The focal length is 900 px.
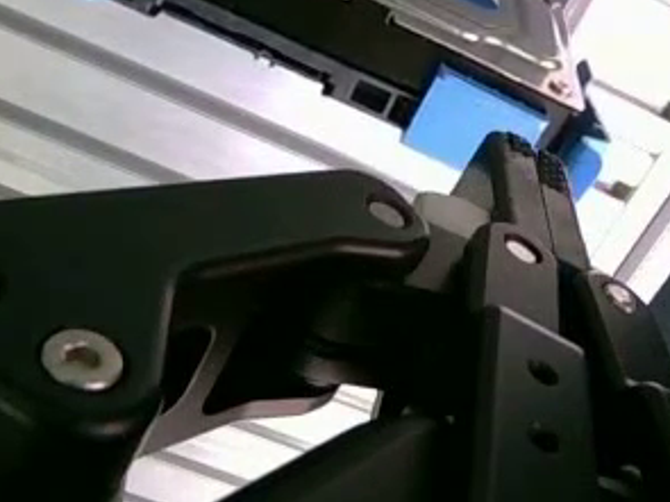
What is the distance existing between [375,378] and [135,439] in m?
0.042

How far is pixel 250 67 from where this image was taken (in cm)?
36.0

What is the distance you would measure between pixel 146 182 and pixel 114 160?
0.016 m

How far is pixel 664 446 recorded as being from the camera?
3.54 inches

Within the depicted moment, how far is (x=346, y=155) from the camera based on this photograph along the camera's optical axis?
37.6 cm

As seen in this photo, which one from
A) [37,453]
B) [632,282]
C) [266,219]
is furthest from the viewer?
[632,282]

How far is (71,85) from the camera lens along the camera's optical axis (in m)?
0.376

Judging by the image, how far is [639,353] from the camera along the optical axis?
11.1cm

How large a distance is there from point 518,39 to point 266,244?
123 millimetres

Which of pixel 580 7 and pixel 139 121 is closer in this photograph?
pixel 580 7

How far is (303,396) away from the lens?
0.365 feet

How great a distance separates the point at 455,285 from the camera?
0.379ft

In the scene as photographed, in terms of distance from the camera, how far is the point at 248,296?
101mm

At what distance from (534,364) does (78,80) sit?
0.316 m

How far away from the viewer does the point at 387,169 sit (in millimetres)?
377

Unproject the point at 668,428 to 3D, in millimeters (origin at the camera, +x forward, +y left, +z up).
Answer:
(92, -35, -19)

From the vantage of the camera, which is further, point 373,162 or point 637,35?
point 373,162

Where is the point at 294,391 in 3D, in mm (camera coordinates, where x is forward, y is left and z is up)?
(111, 5, -17)

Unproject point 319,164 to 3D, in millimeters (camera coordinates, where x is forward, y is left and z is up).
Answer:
(380, 6, 36)

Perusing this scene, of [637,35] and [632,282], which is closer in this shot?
[637,35]

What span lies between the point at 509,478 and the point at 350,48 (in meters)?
0.128

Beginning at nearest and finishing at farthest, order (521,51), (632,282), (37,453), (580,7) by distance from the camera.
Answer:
(37,453)
(521,51)
(580,7)
(632,282)

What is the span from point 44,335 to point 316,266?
35mm
